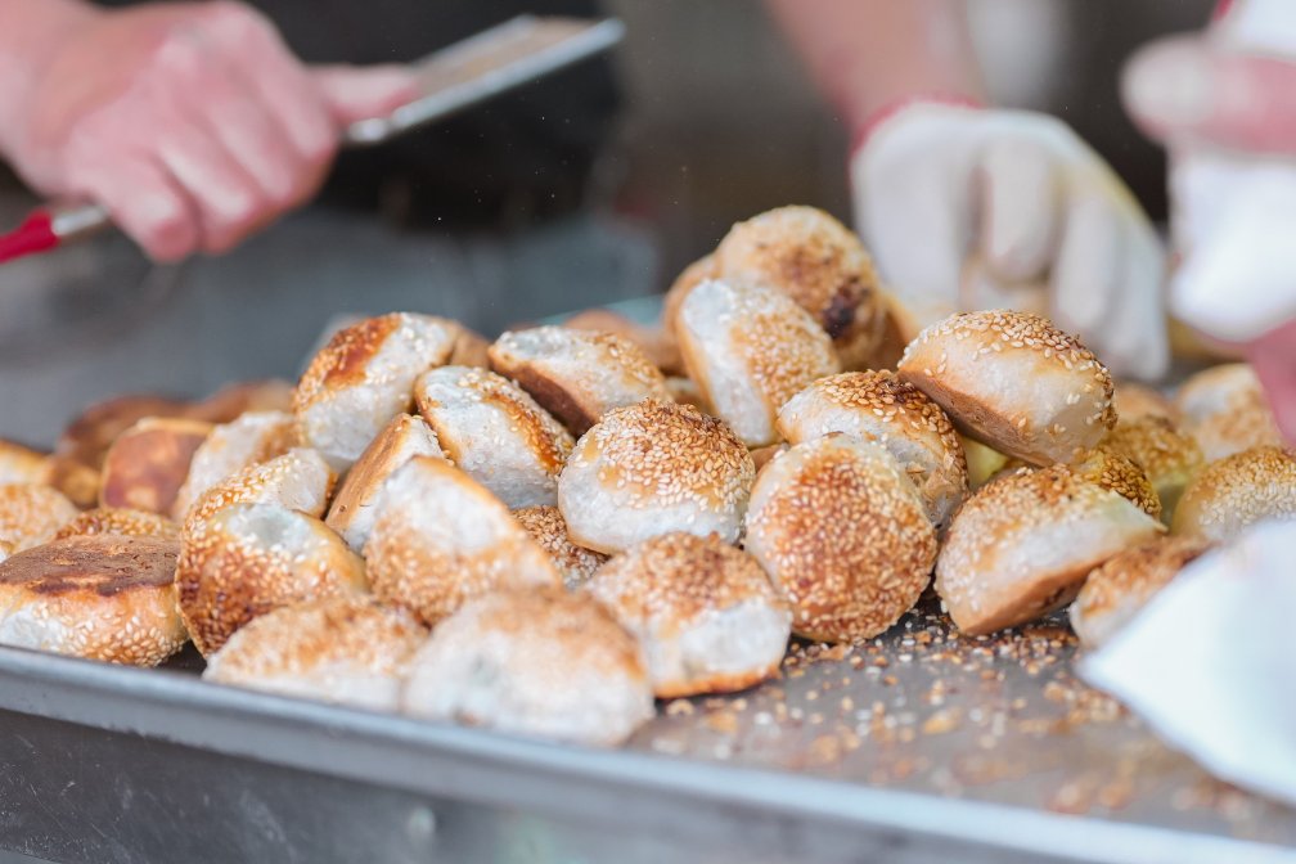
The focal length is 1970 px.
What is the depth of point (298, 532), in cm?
53.3
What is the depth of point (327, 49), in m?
0.98
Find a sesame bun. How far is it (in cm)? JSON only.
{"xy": [534, 670], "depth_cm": 48.2}
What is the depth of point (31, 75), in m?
0.97
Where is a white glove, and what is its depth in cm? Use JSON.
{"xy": [1012, 226], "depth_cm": 73.6}
